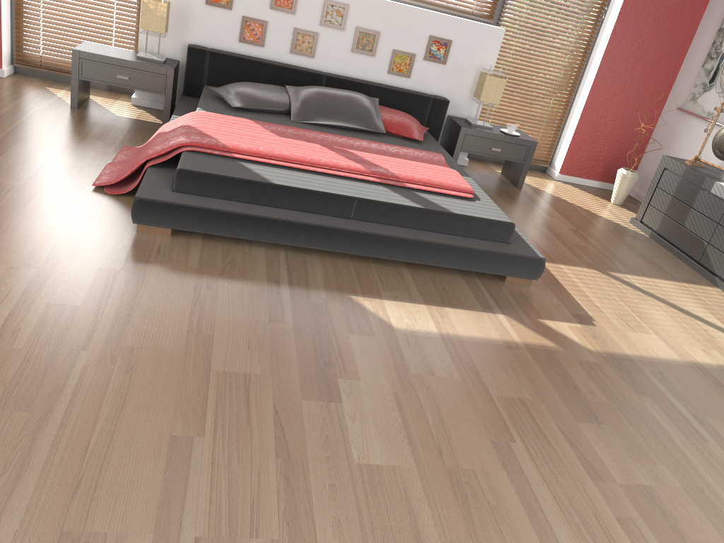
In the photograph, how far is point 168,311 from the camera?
2489mm

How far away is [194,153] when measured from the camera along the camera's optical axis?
11.0 ft

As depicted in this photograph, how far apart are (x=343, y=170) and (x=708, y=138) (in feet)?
11.7

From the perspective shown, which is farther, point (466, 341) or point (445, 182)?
point (445, 182)

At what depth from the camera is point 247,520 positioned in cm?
167

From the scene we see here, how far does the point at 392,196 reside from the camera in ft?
11.3

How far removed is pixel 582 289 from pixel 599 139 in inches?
111

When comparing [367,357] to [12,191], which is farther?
[12,191]

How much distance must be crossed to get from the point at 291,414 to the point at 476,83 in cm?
414

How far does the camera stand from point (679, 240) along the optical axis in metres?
4.72

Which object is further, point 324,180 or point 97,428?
point 324,180

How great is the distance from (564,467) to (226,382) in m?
1.21

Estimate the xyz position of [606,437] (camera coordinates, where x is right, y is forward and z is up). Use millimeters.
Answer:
(936, 2397, -634)

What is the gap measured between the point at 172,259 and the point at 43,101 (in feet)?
8.40

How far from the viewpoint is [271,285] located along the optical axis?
113 inches

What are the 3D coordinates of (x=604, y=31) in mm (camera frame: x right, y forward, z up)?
(2175, 5631, 2156)

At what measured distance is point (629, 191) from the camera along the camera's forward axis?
223 inches

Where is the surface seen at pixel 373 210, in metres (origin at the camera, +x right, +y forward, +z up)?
(0.06, 3.33, 0.32)

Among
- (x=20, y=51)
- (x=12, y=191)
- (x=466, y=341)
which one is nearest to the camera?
(x=466, y=341)

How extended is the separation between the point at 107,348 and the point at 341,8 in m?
3.74

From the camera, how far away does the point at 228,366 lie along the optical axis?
226 centimetres

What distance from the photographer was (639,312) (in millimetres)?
3580

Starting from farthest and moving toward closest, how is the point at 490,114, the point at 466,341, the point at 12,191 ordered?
1. the point at 490,114
2. the point at 12,191
3. the point at 466,341
